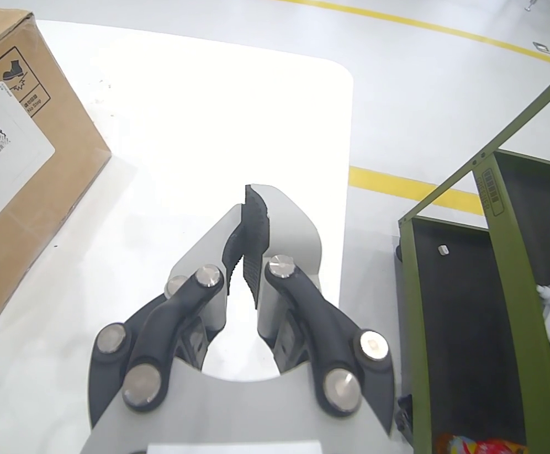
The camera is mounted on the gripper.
Could you estimate how far the green cart at <458, 235> is from the camera, in centimetres?

90.2 centimeters

Could you estimate how far the surface at <140, 45> is from the camera, in centimetres?

39.7 centimeters

Could you estimate how far the surface at <59, 389> is from the camera, in centimetres?

20.4 centimeters

Could you estimate how far the surface at <192, 293> is from the camera, in centimetres?

8.0 centimeters

Could you estimate how far the surface at <49, 292> is from the camera, in centimetres?

23.3 centimeters

Could you estimate how far the surface at <512, 65> is from the camera, in centimetres?

163.6 centimeters

What distance is there between the surface at <192, 293> and the green cart at <458, 235>, in centimetres?

102.8 centimeters

The surface at <254, 257> and the surface at <386, 397>: which is further from the camera?

the surface at <254, 257>

